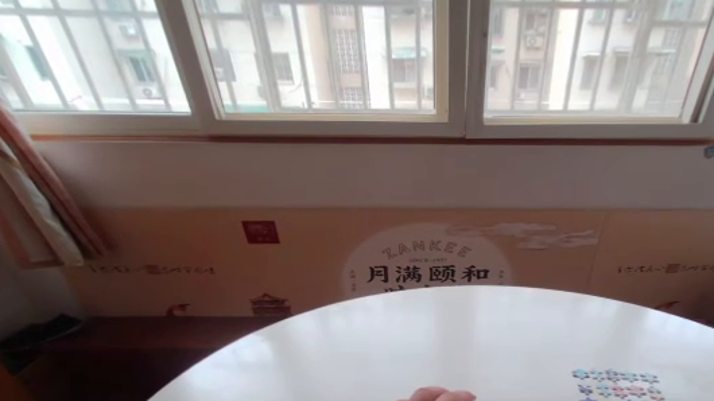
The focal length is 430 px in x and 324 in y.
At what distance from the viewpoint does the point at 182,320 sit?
5.310 feet

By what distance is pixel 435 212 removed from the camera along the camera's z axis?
1.41 metres

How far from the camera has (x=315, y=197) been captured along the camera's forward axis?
143.4cm

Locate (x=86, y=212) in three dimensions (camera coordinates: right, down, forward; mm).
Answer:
(-823, 79, 1576)

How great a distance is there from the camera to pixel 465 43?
1.31 m

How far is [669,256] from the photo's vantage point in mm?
1332

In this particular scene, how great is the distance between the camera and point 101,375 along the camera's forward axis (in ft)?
4.63

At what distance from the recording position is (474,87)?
1333mm

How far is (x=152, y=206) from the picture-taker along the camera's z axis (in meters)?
1.54

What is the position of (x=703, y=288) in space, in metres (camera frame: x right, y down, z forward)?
(1.269, 0.389, 1.343)

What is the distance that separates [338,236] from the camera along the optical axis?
4.839 feet
